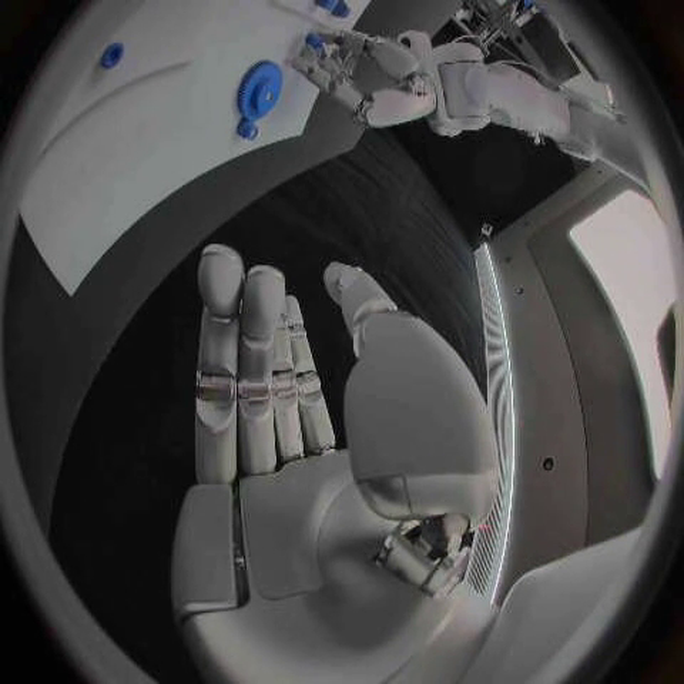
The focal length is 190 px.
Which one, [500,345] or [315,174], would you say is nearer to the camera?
[315,174]

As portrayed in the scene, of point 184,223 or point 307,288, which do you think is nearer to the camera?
point 184,223

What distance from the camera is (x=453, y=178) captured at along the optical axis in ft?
6.255

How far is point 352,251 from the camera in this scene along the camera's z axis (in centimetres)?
88.4

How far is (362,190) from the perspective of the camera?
3.519 ft

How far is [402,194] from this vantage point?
1383 mm

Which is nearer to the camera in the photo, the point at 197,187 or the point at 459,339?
the point at 197,187

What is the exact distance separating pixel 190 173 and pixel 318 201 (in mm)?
817

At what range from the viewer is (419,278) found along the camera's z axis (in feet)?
3.865

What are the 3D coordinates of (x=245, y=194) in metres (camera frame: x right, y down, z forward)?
(-0.161, -0.209, 0.280)

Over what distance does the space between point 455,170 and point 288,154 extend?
2.664 meters

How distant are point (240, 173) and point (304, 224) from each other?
0.559 metres

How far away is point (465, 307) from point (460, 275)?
1.125ft

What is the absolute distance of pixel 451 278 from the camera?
1516 mm

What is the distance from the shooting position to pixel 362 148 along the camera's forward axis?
4.080 ft

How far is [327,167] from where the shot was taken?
0.949 m

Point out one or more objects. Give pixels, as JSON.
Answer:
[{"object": "board", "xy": [130, 156]}, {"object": "gear", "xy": [261, 90]}]

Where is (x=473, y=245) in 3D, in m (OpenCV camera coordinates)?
(2.200, -1.226, 2.470)
